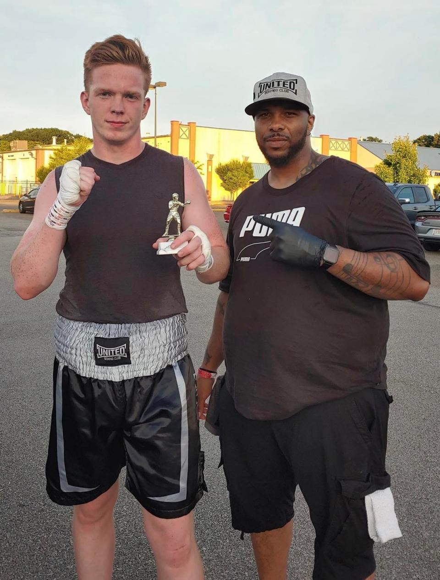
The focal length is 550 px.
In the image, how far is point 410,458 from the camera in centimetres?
360

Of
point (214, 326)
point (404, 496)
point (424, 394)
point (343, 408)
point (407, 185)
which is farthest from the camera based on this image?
point (407, 185)

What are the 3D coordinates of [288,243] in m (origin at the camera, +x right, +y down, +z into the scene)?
(0.24, -0.16, 1.93)

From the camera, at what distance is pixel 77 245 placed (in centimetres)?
209

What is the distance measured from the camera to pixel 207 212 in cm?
225

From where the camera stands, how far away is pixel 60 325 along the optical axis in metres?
2.22

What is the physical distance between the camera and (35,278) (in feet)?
6.75

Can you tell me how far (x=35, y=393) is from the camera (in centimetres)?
462

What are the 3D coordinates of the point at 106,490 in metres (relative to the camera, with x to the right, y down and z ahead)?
(-0.45, 0.80, 2.19)

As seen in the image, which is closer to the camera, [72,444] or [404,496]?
[72,444]

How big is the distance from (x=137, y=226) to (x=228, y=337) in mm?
610

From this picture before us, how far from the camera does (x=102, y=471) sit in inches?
84.4

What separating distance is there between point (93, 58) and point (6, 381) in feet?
11.7

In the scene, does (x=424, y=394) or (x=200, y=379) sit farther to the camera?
(x=424, y=394)

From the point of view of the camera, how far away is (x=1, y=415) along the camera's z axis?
4.20 meters

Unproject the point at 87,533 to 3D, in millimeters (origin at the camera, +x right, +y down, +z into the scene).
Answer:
(-532, 979, 2217)

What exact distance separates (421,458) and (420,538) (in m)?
0.92

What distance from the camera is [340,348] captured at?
204cm

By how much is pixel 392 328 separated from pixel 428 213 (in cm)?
807

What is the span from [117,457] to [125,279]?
28.1 inches

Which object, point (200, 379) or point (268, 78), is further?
point (200, 379)

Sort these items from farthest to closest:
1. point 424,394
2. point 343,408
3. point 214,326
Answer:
point 424,394 > point 214,326 > point 343,408

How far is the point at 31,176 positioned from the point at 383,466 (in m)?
65.1
